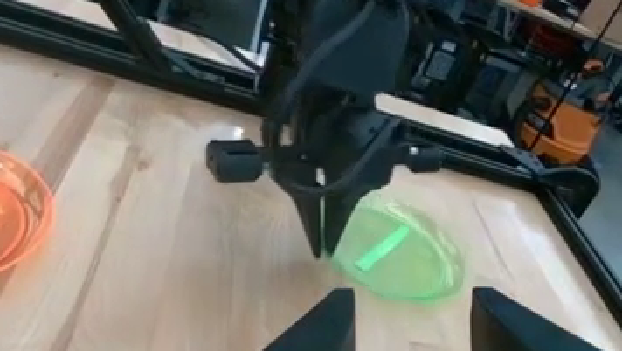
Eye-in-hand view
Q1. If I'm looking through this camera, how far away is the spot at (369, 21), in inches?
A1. 13.2 inches

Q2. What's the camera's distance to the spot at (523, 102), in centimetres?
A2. 301.5 centimetres

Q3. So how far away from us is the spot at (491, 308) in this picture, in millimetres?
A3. 92 millimetres

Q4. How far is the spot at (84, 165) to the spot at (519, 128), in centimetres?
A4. 279.1 centimetres

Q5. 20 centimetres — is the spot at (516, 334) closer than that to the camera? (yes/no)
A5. yes

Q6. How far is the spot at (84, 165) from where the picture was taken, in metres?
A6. 0.478 metres

